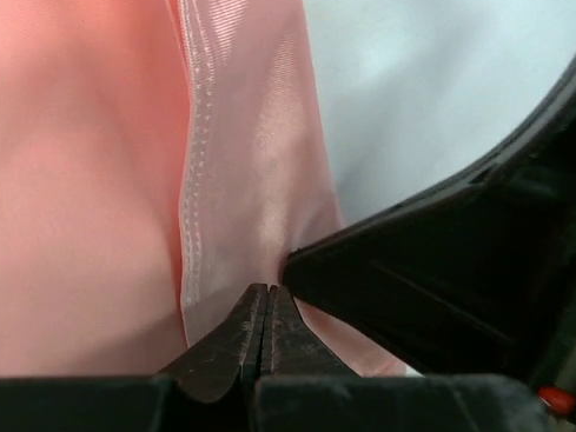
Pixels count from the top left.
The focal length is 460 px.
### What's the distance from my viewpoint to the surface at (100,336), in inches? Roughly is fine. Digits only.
5

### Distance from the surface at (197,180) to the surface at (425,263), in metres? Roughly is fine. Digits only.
0.07

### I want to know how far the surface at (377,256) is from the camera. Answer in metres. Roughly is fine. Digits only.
0.14

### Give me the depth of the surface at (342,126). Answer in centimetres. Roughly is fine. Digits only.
19

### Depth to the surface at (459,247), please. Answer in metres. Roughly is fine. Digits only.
0.13

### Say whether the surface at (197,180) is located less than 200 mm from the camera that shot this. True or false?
True

